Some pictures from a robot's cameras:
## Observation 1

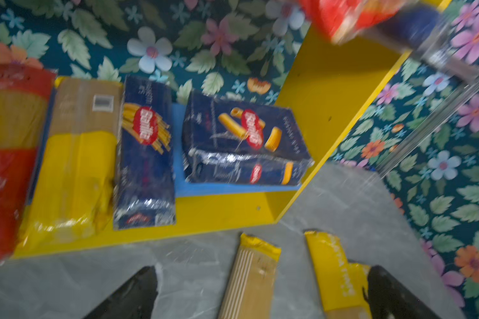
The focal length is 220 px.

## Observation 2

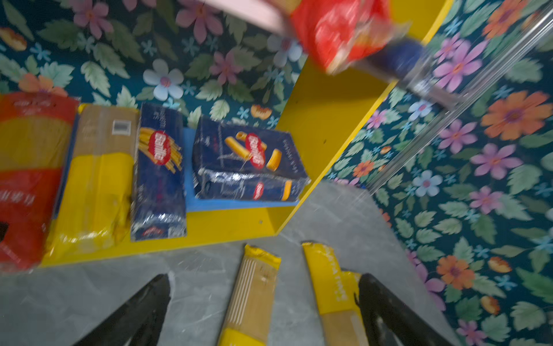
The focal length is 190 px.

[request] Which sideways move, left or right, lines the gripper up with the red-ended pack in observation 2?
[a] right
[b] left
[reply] b
